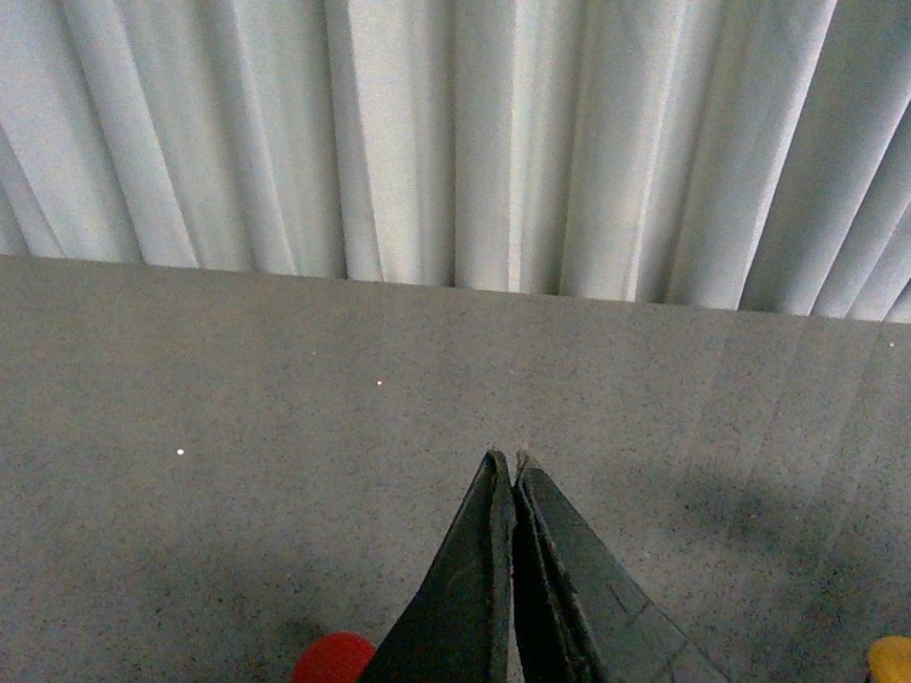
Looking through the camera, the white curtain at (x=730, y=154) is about 56.6 centimeters away.
